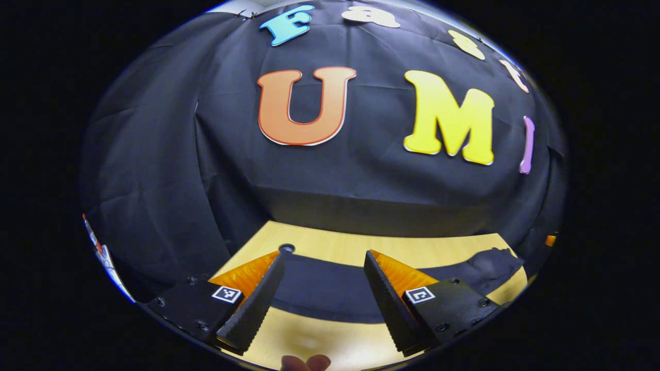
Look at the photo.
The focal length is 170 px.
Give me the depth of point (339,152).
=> 56.9 cm
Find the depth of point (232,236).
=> 77.9 cm
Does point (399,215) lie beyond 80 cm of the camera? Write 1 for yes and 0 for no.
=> 0
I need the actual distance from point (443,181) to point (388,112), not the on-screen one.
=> 34.9 cm
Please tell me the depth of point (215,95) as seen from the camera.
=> 52.8 cm
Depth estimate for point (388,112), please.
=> 48.2 cm
